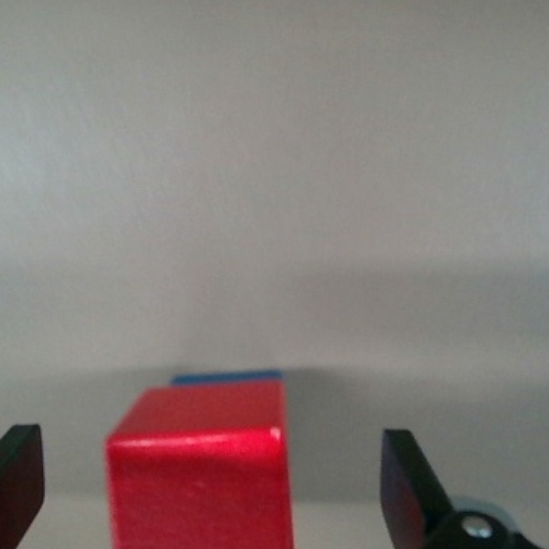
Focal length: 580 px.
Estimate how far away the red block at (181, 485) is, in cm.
16.8
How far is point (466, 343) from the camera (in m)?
0.246
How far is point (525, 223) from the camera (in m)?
0.243
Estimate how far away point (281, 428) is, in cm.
17.2
